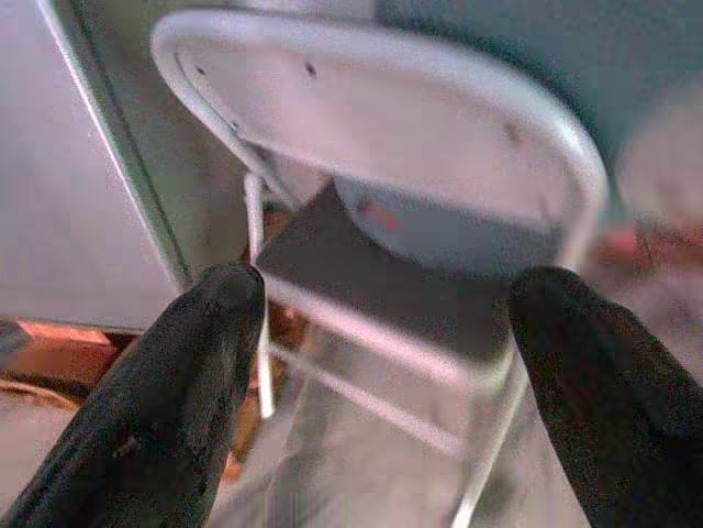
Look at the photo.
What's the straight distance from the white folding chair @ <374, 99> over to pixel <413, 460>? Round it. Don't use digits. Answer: seventy-two centimetres
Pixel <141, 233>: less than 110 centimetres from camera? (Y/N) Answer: Y
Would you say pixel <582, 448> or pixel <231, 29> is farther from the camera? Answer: pixel <231, 29>
